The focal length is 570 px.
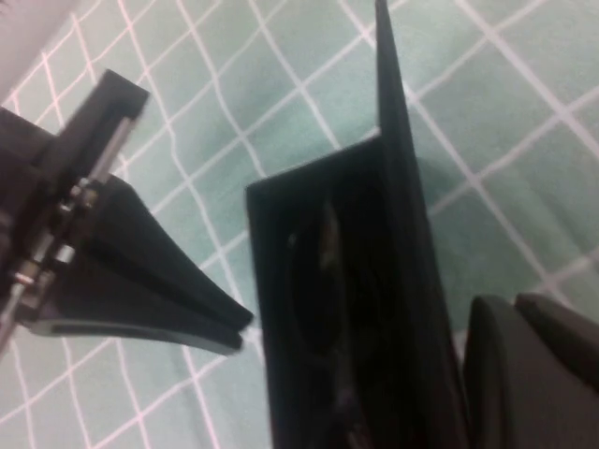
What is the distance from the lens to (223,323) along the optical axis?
230 millimetres

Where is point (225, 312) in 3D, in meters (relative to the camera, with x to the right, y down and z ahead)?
(-0.029, 0.031, 0.230)

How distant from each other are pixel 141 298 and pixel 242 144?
0.374 feet

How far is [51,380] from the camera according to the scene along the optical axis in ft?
1.085

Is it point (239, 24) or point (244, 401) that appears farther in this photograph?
point (239, 24)

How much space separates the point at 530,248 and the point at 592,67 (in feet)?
0.242

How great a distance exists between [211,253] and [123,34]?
185 millimetres

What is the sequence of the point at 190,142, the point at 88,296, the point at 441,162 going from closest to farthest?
the point at 88,296 → the point at 441,162 → the point at 190,142

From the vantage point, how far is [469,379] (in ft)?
0.386

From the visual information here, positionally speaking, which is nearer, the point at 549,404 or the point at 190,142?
the point at 549,404

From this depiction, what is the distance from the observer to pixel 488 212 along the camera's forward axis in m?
0.222

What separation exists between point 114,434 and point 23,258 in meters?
0.135

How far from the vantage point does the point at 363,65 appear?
0.890ft

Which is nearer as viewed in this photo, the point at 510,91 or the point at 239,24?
the point at 510,91

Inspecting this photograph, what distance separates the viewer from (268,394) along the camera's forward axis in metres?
0.250

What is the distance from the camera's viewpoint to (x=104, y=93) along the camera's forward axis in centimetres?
16.8

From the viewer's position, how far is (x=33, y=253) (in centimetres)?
19.9

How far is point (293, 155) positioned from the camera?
0.916ft

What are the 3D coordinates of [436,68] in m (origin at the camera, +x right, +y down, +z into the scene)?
(0.061, -0.074, 0.252)

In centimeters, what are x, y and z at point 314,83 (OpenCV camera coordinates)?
(0.8, -7.6, 28.4)

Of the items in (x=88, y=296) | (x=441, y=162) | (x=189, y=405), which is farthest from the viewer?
(x=189, y=405)

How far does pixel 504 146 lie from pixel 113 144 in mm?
148

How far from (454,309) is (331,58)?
140 millimetres
